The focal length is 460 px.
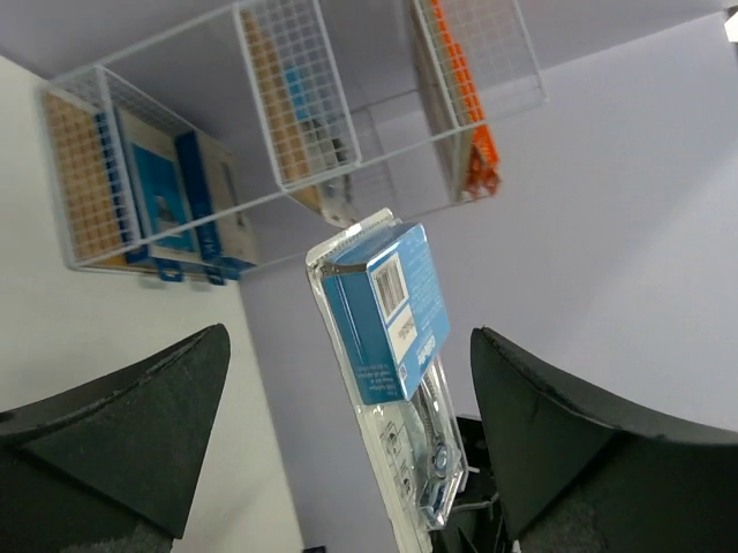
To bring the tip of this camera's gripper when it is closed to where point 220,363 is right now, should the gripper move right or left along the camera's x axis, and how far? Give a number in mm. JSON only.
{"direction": "left", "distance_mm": 40}

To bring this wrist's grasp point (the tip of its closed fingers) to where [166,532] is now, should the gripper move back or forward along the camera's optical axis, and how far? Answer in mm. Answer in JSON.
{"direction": "back", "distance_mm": 47}

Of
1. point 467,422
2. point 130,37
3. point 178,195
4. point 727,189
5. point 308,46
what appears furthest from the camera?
point 727,189

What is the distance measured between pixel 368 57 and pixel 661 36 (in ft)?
1.777

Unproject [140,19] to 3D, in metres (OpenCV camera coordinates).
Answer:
(-0.226, -0.262, 0.448)

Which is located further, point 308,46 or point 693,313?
point 693,313

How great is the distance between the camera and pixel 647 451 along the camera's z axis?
0.056 metres

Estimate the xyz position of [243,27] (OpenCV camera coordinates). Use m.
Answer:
(-0.119, -0.246, 0.435)

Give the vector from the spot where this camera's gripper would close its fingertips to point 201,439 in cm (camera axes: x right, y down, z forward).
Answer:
(-4.0, 2.6, -2.7)

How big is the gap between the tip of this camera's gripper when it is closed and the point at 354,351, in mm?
59

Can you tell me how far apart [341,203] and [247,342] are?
34.6cm

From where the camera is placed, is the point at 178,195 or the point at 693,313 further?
the point at 693,313

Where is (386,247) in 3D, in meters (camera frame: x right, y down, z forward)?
(0.010, -0.016, 0.214)

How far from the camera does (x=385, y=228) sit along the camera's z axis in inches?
9.87

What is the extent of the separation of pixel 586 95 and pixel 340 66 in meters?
0.457

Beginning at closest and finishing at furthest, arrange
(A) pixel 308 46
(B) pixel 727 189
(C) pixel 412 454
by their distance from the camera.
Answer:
(C) pixel 412 454 → (A) pixel 308 46 → (B) pixel 727 189

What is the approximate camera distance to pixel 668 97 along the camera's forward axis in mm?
769

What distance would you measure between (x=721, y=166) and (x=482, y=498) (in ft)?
2.484

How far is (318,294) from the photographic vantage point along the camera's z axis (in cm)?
19.8

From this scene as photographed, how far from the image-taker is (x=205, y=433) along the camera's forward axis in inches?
4.97

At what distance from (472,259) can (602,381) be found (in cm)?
30.6

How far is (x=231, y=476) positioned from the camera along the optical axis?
2.080ft

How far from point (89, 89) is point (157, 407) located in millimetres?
534

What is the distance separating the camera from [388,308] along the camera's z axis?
0.668ft

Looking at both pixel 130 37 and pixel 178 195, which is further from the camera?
pixel 178 195

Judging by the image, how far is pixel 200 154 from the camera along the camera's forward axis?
633mm

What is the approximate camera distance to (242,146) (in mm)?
758
